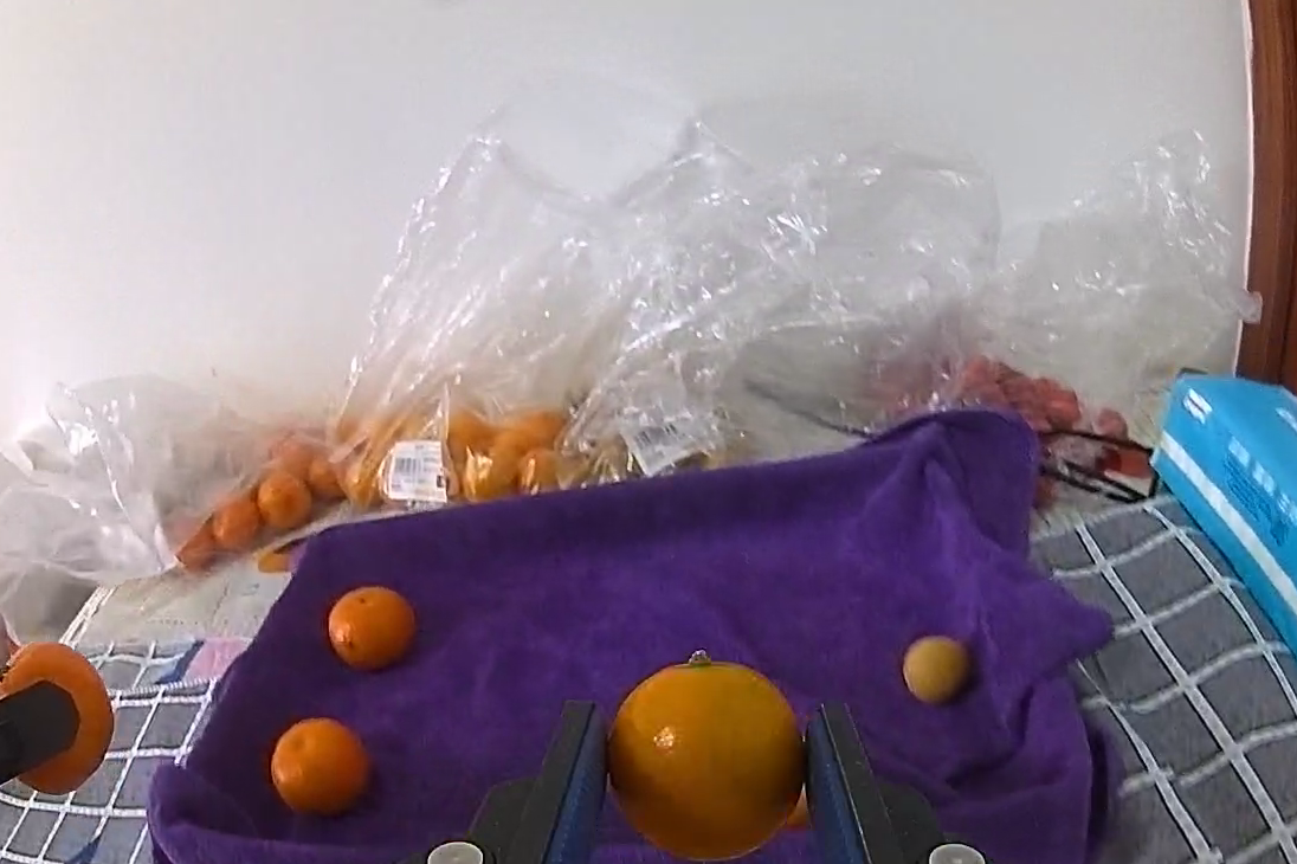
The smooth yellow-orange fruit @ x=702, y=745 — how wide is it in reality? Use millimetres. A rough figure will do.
About 30 millimetres.
